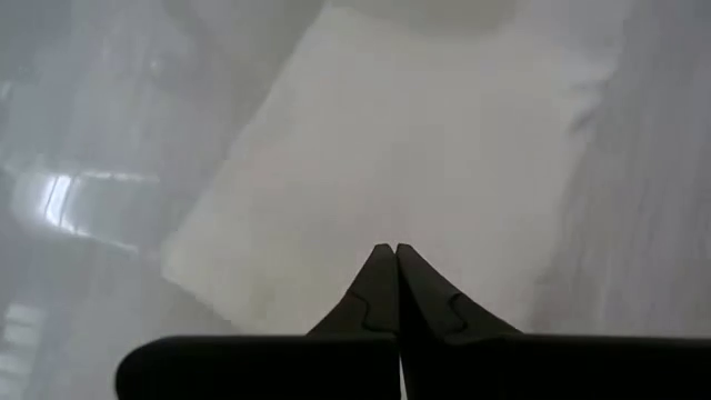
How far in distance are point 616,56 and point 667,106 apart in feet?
0.096

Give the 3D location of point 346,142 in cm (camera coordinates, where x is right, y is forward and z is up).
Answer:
(-0.5, 16.5, 2.7)

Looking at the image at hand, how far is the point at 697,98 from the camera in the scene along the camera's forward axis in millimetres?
146

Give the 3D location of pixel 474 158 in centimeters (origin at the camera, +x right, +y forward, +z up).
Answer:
(5.1, 15.3, 1.9)

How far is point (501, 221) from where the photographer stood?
0.481 ft

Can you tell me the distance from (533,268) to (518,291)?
0.011m

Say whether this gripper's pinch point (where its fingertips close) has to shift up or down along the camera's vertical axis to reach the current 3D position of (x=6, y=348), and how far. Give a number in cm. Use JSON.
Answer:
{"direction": "down", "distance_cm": 5.1}

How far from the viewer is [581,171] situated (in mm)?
147

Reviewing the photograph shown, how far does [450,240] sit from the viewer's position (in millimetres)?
148

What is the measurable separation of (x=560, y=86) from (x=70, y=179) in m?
0.240

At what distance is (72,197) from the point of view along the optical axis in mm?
180

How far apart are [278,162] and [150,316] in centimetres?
9.1

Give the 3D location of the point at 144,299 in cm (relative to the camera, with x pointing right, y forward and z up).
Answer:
(-9.8, 16.4, -4.5)

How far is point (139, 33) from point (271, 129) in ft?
0.325

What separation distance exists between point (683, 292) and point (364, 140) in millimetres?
138

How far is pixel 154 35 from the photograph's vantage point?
192mm

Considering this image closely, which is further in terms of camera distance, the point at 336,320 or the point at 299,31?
the point at 299,31

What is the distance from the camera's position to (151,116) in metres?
0.183

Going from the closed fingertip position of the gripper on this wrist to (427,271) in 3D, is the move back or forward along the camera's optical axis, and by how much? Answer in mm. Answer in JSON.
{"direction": "back", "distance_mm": 24}

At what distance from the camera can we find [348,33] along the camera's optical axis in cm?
17.6

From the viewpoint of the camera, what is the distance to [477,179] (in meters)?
0.151

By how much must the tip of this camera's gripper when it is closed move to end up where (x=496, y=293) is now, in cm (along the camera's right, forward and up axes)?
(4.5, 3.4, -1.8)

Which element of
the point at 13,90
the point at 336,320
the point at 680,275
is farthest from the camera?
the point at 13,90

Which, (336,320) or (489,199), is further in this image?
(489,199)

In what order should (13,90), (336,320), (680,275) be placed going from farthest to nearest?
(13,90) → (680,275) → (336,320)

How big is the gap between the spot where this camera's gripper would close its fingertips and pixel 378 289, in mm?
35

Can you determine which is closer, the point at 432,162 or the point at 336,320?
the point at 336,320
